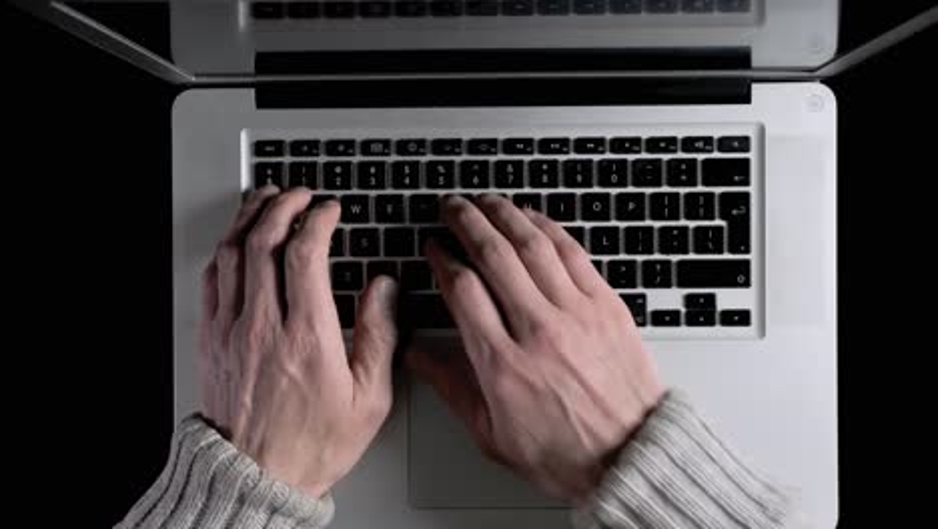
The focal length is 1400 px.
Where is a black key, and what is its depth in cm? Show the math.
Pixel: (714, 273)
Edges: (678, 273), (750, 273)
Size in the image = 750 − 678 = 72 px
True size ≈ 4.0 cm
Depth = focal length × true size / size in the image = 1400 × 4.0 / 72 = 77.8 cm
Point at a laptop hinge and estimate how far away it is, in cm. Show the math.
Pixel: (500, 93)
Edges: (255, 93), (748, 89)
Size in the image = √((748 − 255)² + (93 − 89)²) = 493 px
True size ≈ 28.0 cm
Depth = focal length × true size / size in the image = 1400 × 28.0 / 493 = 79.5 cm
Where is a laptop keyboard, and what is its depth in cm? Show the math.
Pixel: (572, 181)
Edges: (255, 181), (756, 241)
Size in the image = √((756 − 255)² + (241 − 181)²) = 505 px
True size ≈ 27.8 cm
Depth = focal length × true size / size in the image = 1400 × 27.8 / 505 = 77.1 cm
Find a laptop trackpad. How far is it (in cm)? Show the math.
Pixel: (457, 463)
Edges: (409, 421), (562, 505)
Size in the image = √((562 − 409)² + (505 − 421)²) = 175 px
True size ≈ 9.7 cm
Depth = focal length × true size / size in the image = 1400 × 9.7 / 175 = 77.6 cm
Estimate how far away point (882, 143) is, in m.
0.818
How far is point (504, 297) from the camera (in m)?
0.741
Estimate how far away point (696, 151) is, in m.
0.771
